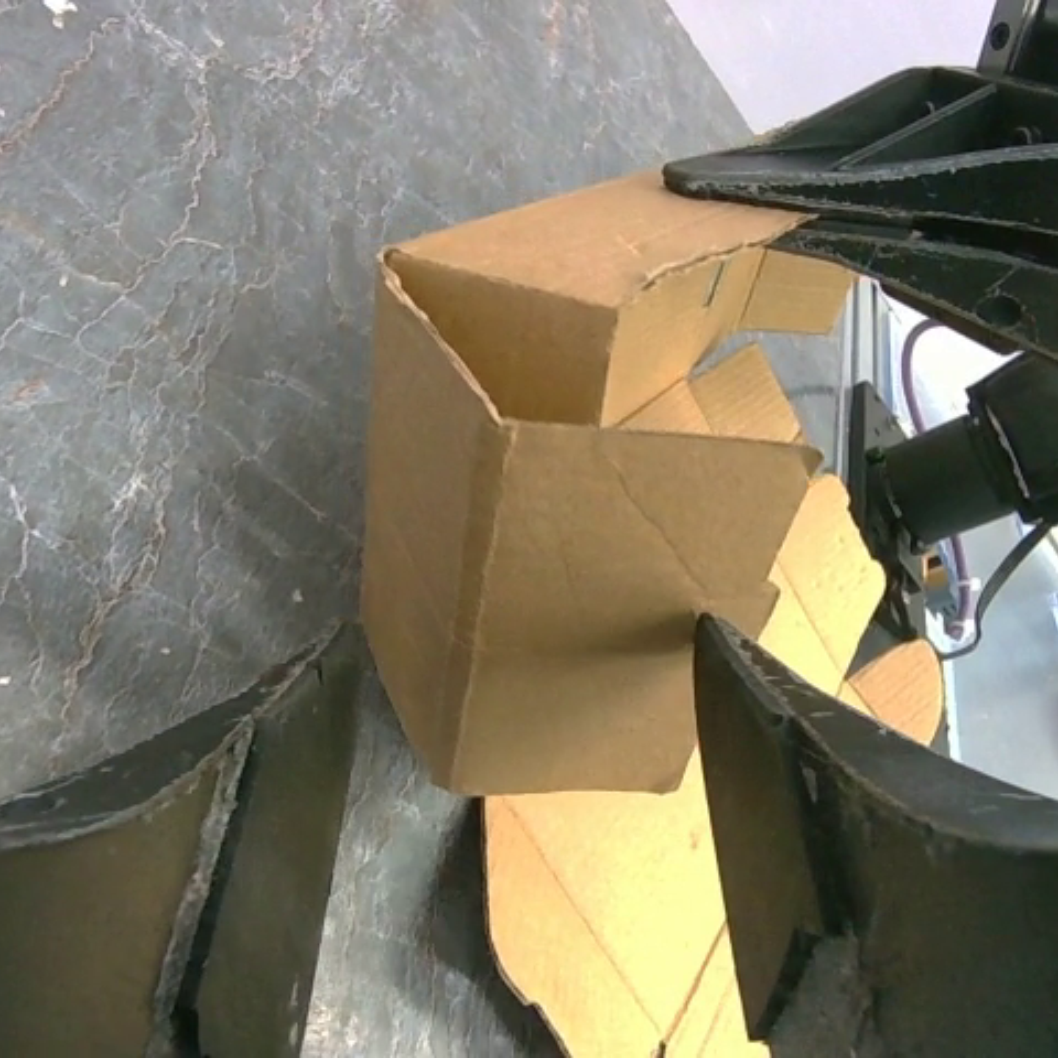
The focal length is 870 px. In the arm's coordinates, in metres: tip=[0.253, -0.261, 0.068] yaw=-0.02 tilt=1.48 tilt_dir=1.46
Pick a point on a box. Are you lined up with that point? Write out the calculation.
Box: pixel (576, 494)
Going straight down, the gripper lands at: (524, 644)
Offset right in the image ≈ -0.015 m (measured in the arm's xy plane; from this camera angle, the point appears right of the landing spot)
Offset up in the image ≈ 0.010 m
Image right, in the arm's axes = (cos(yaw), sin(yaw)) = (cos(-0.02), sin(-0.02)) = (1.000, -0.020)
Image up, in the arm's axes = (-sin(yaw), cos(yaw)) = (0.020, 1.000)
Move = offset right × image right + offset up × image up = -0.015 × (1.000, -0.020) + 0.010 × (0.020, 1.000) = (-0.015, 0.010) m
Target = tip + move = (0.253, -0.261) + (-0.015, 0.010) = (0.238, -0.251) m
Distance to move = √((-0.015)² + 0.010²) = 0.018 m
Lined up (within 0.02 m)? 0.018 < 0.02, so yes
